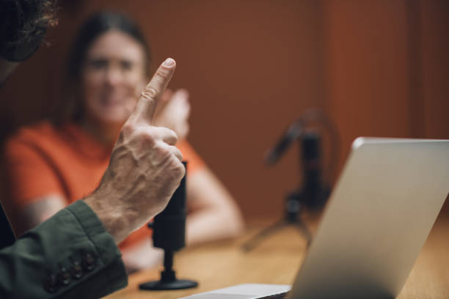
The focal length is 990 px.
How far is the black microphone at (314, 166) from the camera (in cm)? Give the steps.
Edge pixels: (309, 131), (318, 210)
Real span parallel to the image plane ≈ 17.6 cm
Apparent span = √((318 - 309)² + (210 - 131)²) = 80 px
Depth = focal length × real span / apparent span = 990 × 17.6 / 80 = 217.8 cm
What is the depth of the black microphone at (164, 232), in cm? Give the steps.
Edge pixels: (184, 175), (196, 286)
Real span parallel to the image plane ≈ 17.3 cm
Apparent span = √((196 - 184)² + (286 - 175)²) = 112 px
Depth = focal length × real span / apparent span = 990 × 17.3 / 112 = 152.9 cm
